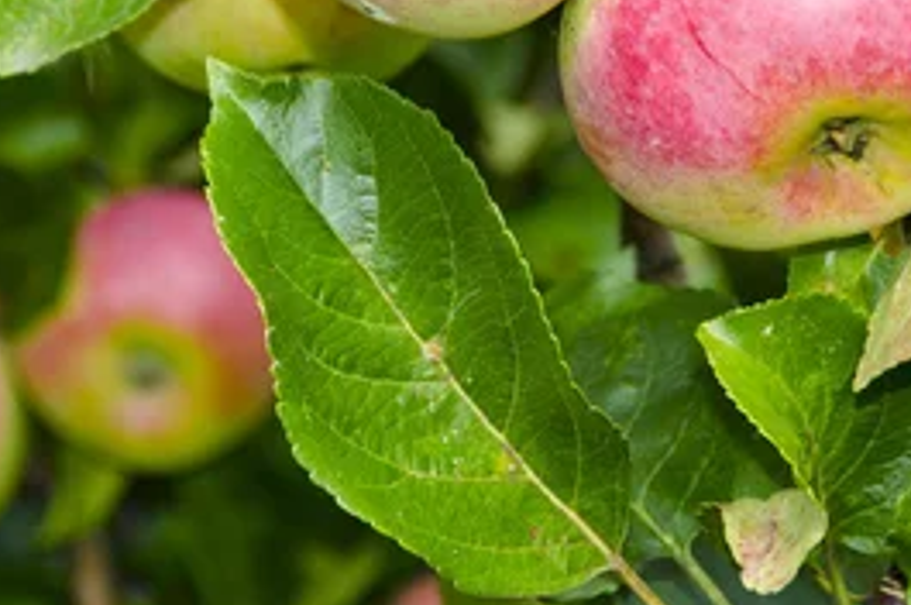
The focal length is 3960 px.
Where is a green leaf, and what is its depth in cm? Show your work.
Location: (410, 335)
Edge pixels: (218, 67), (562, 589)
Span in pixels = √((562 - 218)² + (589 - 67)²) = 625 px
Physical span ≈ 9.1 cm
Depth = focal length · physical span / span in pixels = 3960 · 9.1 / 625 = 57.7 cm
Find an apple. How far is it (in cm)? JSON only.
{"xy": [809, 22], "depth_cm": 54.9}
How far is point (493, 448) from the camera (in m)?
0.585
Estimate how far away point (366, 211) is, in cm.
57.2
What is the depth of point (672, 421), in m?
0.625
